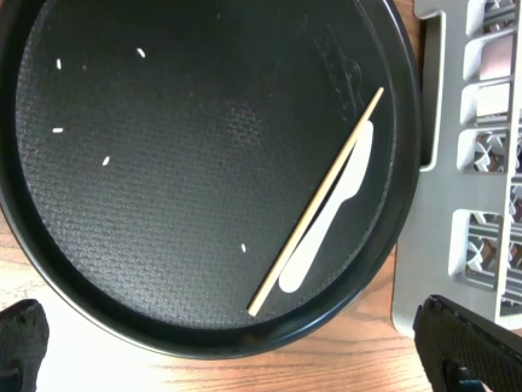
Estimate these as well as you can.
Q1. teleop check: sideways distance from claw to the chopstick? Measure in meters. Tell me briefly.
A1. Roughly 0.037 metres to the right.

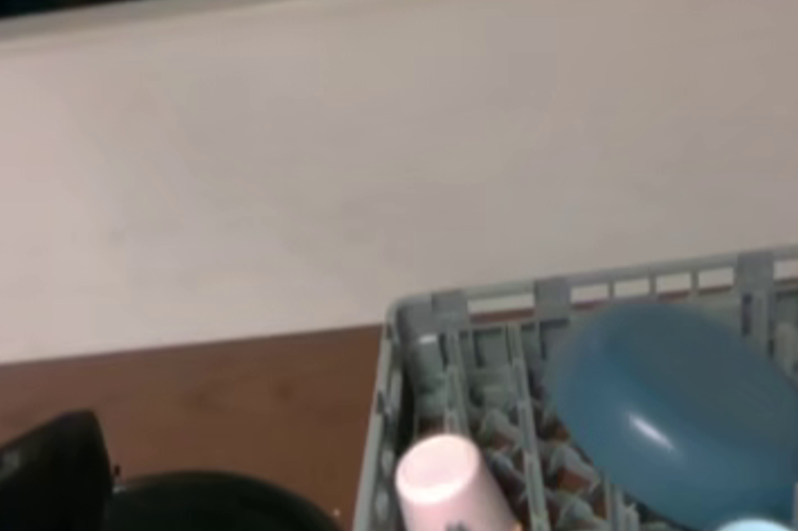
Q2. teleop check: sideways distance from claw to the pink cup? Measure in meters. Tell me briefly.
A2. Roughly 0.021 metres to the left.

